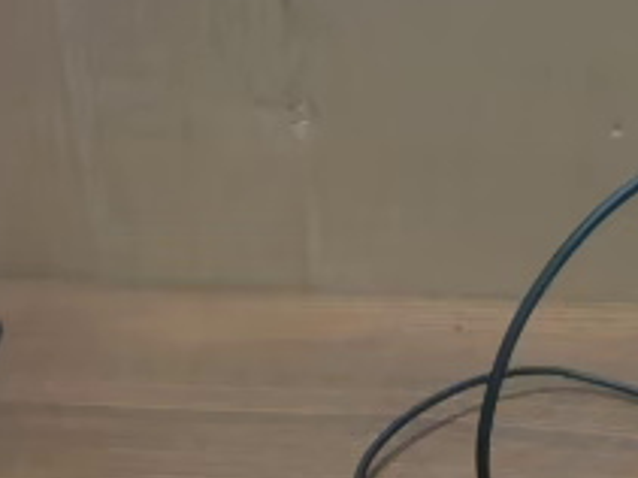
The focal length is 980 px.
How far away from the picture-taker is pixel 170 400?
0.525m

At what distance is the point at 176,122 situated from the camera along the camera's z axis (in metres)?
0.640

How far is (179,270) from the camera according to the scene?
67.7 cm

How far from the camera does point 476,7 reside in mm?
565

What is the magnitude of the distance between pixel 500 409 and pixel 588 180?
16.8cm

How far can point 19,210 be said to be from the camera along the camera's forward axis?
2.274 ft

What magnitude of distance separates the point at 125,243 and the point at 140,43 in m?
0.132

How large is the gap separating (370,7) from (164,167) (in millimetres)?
169

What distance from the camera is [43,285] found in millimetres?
693

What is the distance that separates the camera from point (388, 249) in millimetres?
631

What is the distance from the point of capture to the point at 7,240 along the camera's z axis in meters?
0.705

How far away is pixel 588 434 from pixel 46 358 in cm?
30.9

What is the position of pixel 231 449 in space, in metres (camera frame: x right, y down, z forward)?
(-0.040, 0.100, 0.474)

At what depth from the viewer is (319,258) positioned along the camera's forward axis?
64.5 centimetres

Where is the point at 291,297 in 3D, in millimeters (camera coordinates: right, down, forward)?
(-15, 38, 640)

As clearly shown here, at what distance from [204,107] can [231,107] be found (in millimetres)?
17

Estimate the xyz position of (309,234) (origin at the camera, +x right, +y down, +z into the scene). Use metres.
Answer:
(-0.003, -0.002, 0.641)
